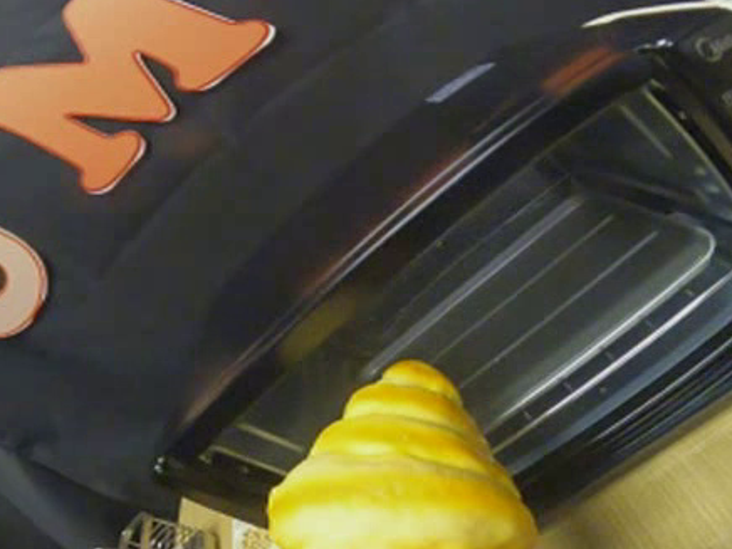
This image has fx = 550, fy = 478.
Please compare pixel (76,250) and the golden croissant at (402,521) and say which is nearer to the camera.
The golden croissant at (402,521).
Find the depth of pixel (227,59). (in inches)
24.0 inches.
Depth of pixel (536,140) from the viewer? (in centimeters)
17.6 centimeters.
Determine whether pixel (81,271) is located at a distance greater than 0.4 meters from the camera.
Yes.
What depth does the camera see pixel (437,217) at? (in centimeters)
18.7 centimeters.
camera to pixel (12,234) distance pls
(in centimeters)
67.0 centimeters.
